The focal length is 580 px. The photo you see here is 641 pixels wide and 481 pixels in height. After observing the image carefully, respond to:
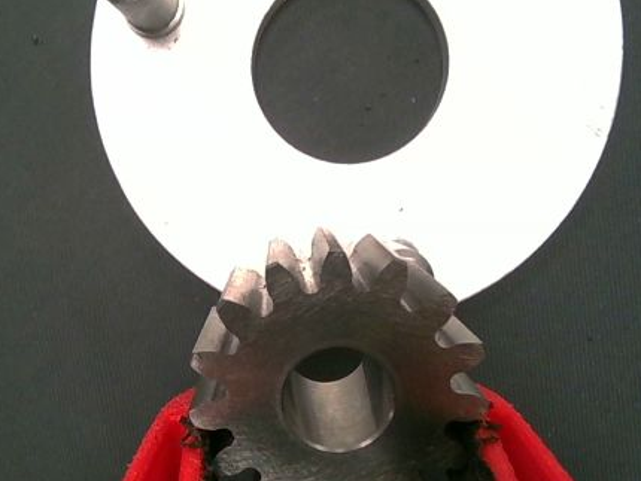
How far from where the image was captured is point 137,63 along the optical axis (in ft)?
0.493

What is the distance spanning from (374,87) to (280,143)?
0.030 metres

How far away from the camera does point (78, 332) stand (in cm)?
16.3

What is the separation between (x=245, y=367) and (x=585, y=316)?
4.77 inches

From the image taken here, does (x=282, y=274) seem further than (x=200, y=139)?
No

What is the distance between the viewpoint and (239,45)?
0.151m

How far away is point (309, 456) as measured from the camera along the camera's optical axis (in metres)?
0.078

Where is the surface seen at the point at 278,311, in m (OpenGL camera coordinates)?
(-0.006, -0.009, -0.074)

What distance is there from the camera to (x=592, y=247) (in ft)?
0.531

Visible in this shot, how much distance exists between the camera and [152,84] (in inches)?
5.94

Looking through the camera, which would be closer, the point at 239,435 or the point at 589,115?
the point at 239,435

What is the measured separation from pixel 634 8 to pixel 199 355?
149mm

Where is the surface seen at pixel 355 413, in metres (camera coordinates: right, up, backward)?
(0.005, -0.026, -0.085)

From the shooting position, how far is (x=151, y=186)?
6.02 inches

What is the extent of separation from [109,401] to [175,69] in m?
0.097

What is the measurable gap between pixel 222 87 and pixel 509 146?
76 millimetres

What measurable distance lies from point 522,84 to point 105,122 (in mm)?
109

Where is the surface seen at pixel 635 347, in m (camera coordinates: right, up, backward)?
(0.087, -0.030, -0.164)

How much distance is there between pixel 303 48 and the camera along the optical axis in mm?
158

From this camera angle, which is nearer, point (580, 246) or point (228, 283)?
point (228, 283)

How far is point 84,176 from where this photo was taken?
0.160 meters
